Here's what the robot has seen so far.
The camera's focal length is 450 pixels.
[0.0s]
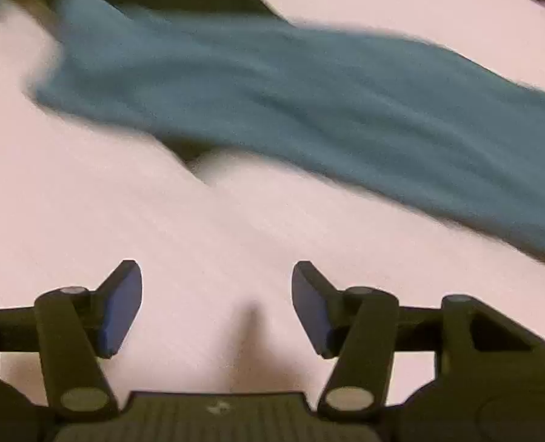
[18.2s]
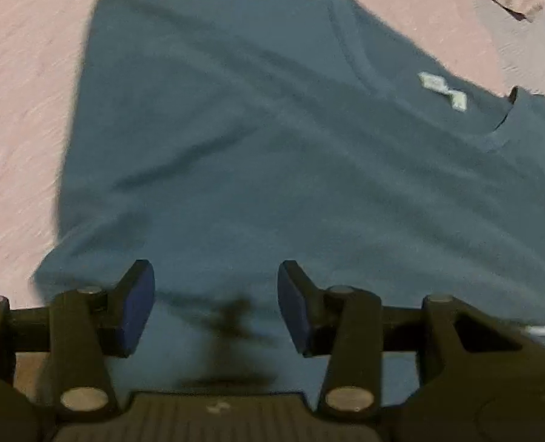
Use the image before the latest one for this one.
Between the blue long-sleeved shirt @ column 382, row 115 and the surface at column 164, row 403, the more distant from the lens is the blue long-sleeved shirt @ column 382, row 115.
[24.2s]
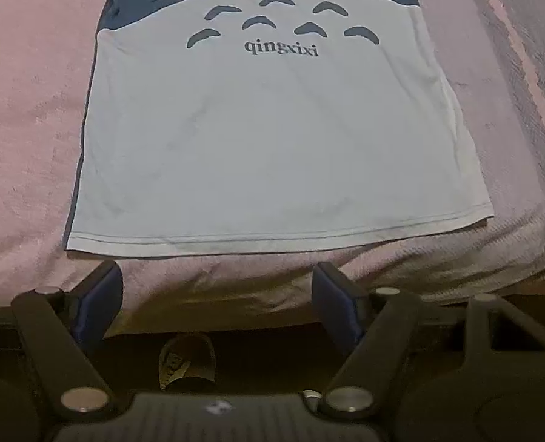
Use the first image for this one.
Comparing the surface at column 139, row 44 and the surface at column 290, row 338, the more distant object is the surface at column 139, row 44.
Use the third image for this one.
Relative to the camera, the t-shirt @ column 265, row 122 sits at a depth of 0.497m.
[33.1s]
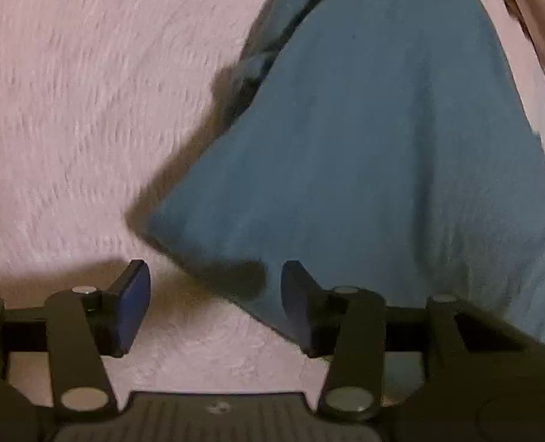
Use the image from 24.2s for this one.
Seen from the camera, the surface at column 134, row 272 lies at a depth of 0.442m.
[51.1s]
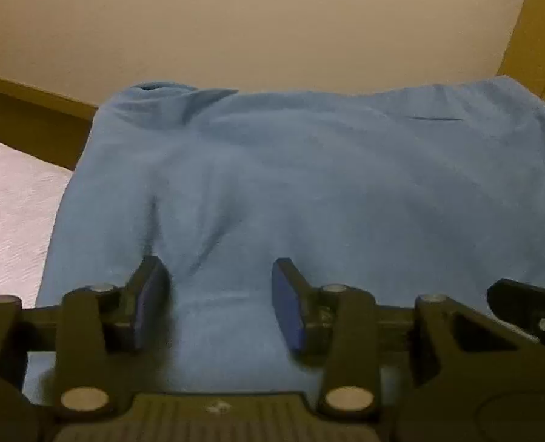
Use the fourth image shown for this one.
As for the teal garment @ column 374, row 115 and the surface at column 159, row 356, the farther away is the teal garment @ column 374, row 115.
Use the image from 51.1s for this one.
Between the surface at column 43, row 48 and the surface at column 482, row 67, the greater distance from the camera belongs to the surface at column 43, row 48.
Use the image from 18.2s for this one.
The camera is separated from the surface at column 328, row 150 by 0.255m.
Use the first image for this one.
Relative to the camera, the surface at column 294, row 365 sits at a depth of 0.224m.
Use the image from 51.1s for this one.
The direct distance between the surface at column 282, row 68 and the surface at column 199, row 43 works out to 0.256m.
